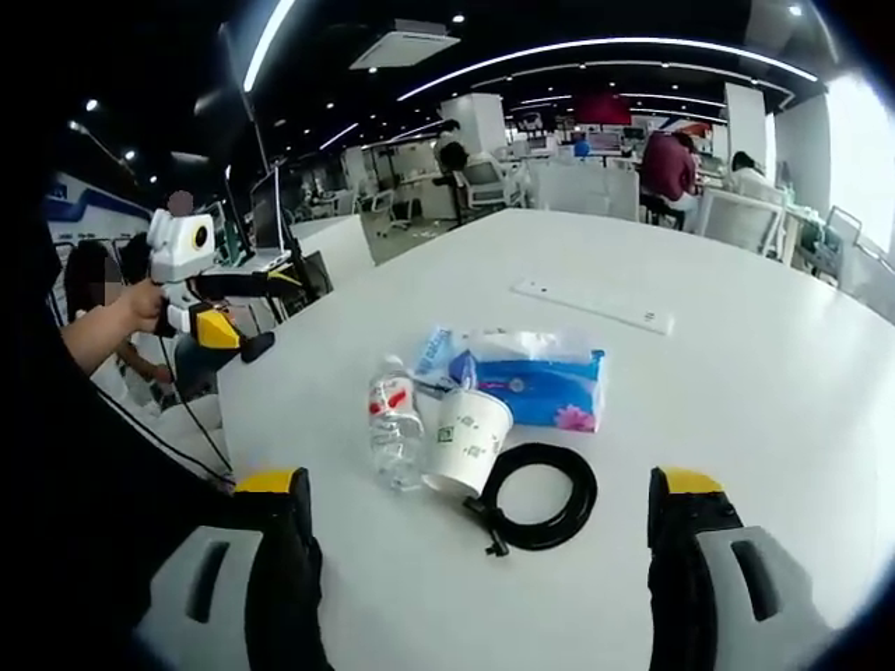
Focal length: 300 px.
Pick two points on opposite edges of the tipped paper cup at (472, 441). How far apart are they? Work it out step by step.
Physical span ≈ 6.0 cm
Opposite edges: (437, 425), (498, 453)
Apparent span = sqrt((498 - 437)^2 + (453 - 425)^2) = 67 px
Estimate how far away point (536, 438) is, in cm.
30.3
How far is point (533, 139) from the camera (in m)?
2.96
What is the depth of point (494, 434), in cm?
25.5
